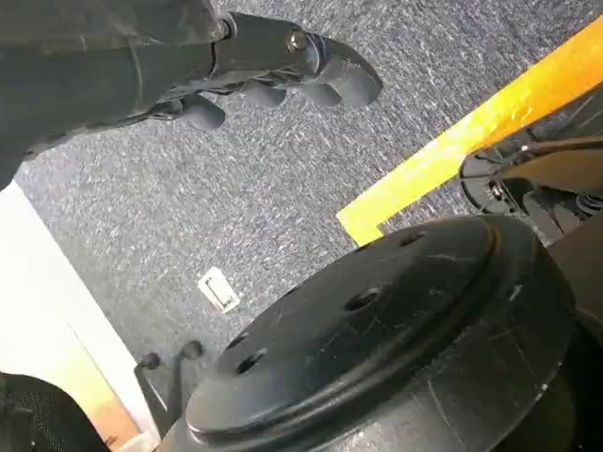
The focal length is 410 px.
> How much distance separates the camera from pixel (593,94)? I need it in centimetres.
11.8
> What's the range from the camera to pixel (547,39)? I need it in centimetres.
11.8
> If you measured straight from pixel (547,39) to pixel (549,77) with a ruler, what would you get? I need it in centimetres.
1.0
> Calculate the distance from pixel (504,29) to pixel (574,24). I need it in centimetres.
1.7
> At what distance from the camera does pixel (363,193) appear? I need it in centimetres.
15.1
> does pixel (574,24) sit further than 20cm away from the lens
True or false?
false
> Guess how far pixel (549,77) is from the lens. I need it in centimetres.
12.1
